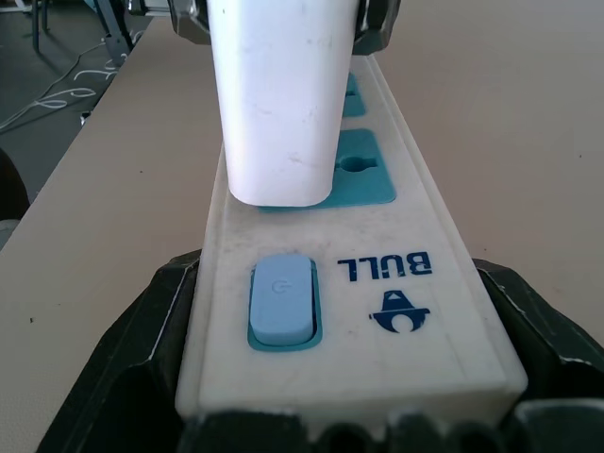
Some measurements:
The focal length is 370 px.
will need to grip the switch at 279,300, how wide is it approximately 12 millimetres
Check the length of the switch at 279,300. approximately 18 millimetres
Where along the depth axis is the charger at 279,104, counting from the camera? approximately 69 millimetres
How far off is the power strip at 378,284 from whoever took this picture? approximately 73 millimetres
